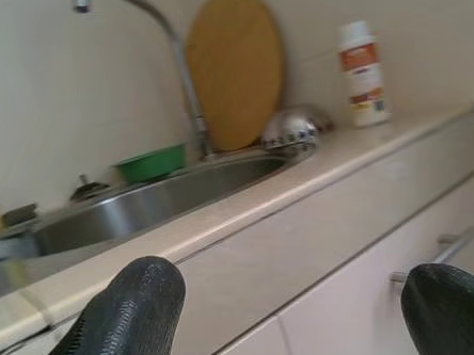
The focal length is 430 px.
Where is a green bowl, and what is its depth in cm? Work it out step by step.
Location: (148, 162)
Edge pixels: (121, 177), (185, 155)
Span in the image = √((185 − 121)² + (177 − 155)²) = 68 px
Actual span ≈ 12.5 cm
Distance = focal length × actual span ÷ span in the image = 430 × 12.5 ÷ 68 = 79.0 cm
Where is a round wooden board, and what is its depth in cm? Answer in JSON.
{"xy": [238, 66], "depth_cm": 81.7}
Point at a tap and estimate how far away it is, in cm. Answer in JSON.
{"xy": [178, 52], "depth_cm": 83.3}
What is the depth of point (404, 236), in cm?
42.0
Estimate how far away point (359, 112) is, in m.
0.608
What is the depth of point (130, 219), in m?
0.748
